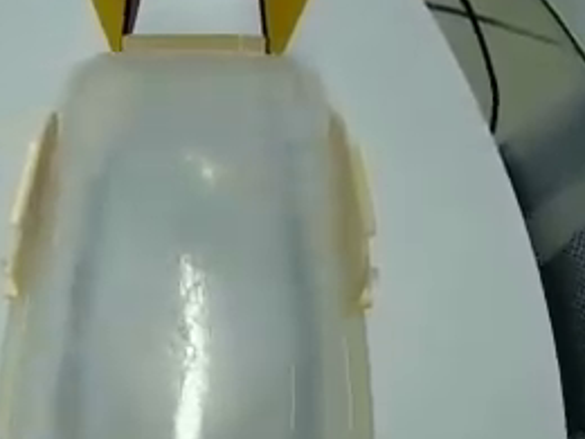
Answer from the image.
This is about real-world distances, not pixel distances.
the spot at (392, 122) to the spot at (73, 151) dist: 193 mm
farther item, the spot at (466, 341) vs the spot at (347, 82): The spot at (347, 82)
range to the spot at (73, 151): 228 mm
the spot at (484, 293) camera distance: 243 mm
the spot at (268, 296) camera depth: 210 mm
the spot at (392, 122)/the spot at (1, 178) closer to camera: The spot at (1, 178)
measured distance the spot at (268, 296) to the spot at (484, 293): 121 mm
